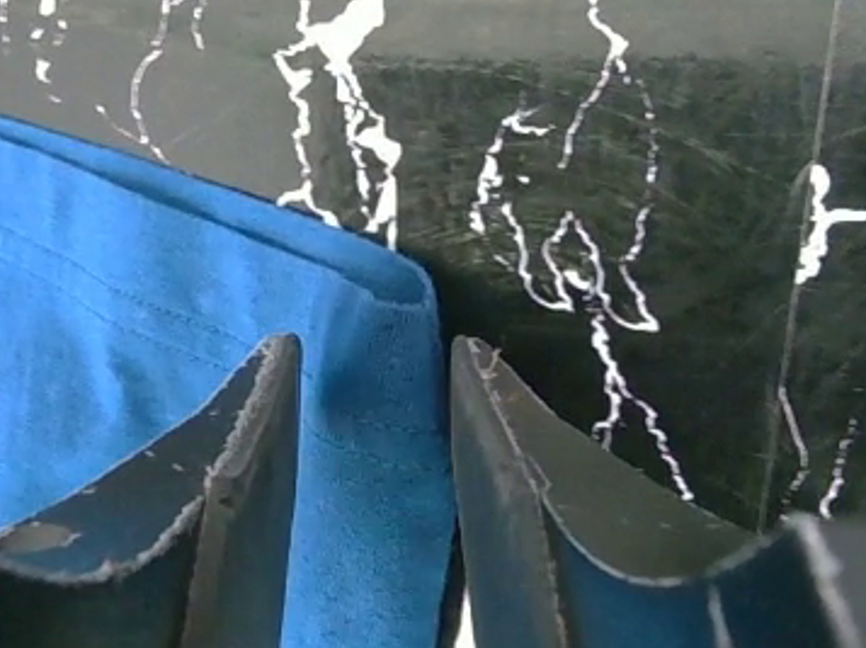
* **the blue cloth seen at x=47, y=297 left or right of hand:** Left
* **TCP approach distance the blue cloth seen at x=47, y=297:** 0.03 meters
